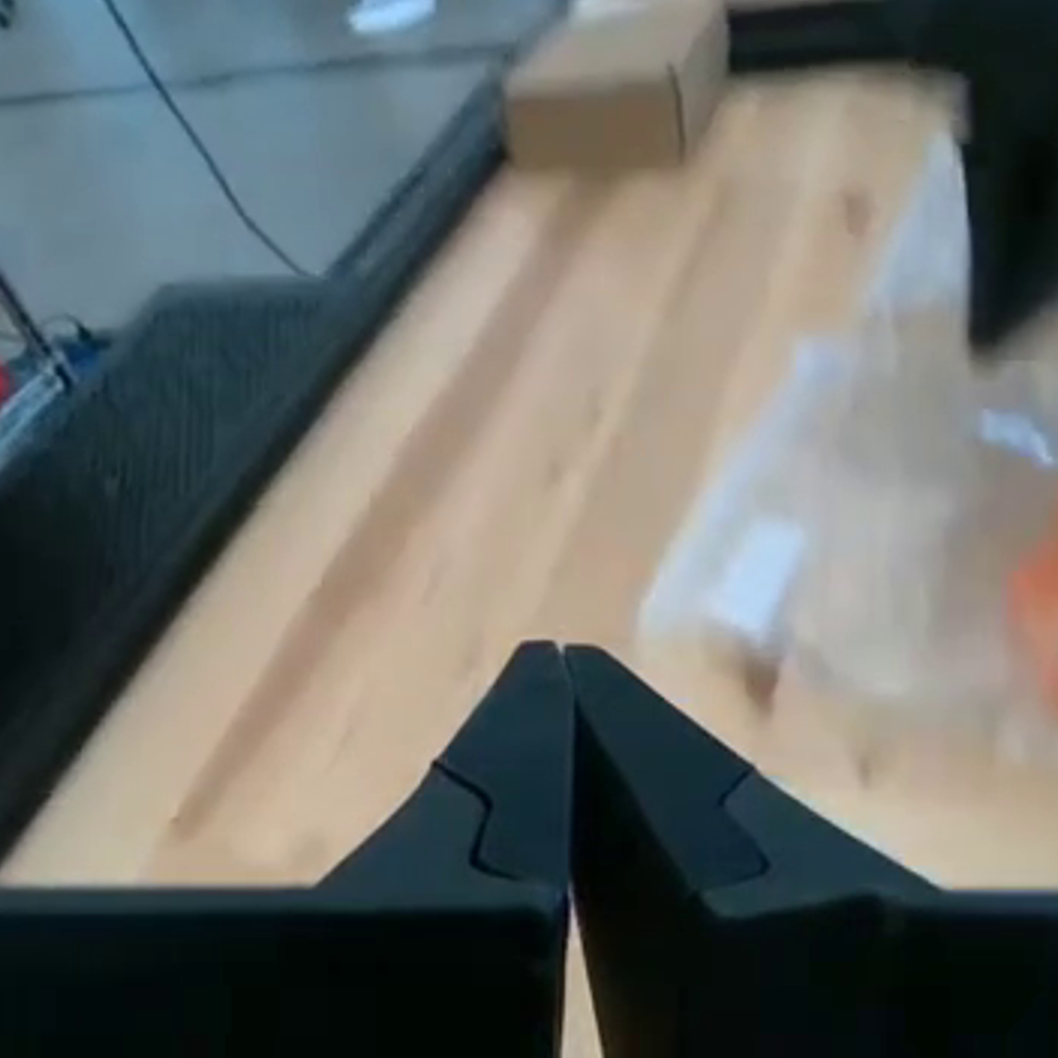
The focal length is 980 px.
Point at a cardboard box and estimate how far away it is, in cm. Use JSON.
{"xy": [614, 85], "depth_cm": 52.1}
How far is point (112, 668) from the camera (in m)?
0.363
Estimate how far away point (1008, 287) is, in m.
0.319
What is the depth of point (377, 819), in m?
0.302
